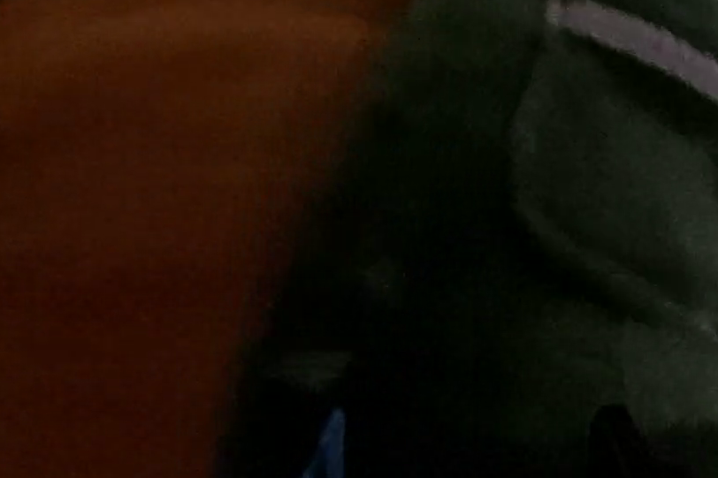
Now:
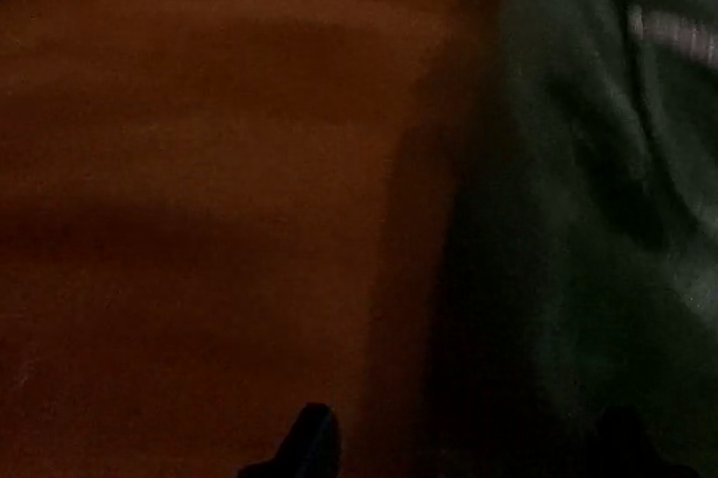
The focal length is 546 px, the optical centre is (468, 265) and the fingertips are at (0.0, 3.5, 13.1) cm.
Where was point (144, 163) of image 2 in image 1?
[90, 193]
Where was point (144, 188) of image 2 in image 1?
[91, 221]
